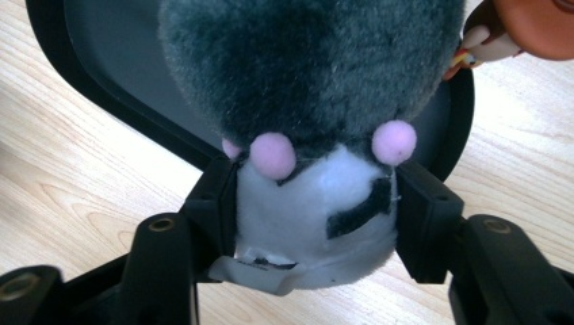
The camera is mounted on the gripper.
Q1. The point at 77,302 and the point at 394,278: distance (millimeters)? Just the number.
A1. 201

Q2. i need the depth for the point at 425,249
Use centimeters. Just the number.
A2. 7.2

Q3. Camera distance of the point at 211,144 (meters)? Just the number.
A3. 0.212

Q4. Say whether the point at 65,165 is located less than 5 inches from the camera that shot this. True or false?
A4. false

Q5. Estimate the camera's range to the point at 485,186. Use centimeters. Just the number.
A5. 19.7

